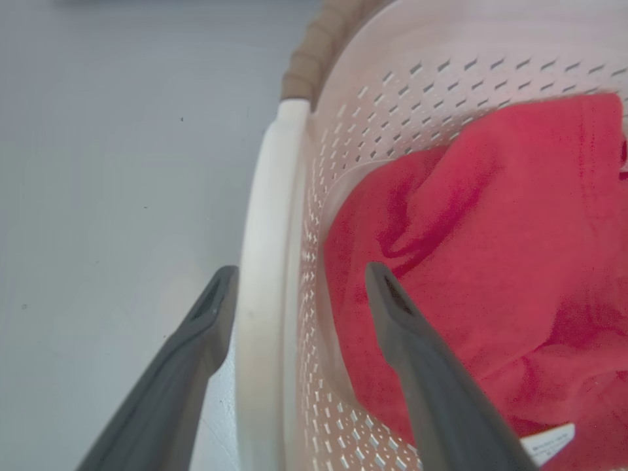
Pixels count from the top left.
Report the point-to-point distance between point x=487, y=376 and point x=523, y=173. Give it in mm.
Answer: Around 102 mm.
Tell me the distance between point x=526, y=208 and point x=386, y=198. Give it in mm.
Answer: Roughly 68 mm.
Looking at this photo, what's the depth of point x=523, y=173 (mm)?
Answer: Approximately 156 mm.
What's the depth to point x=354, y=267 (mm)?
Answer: Maybe 169 mm.
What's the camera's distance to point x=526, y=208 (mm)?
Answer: 156 mm.
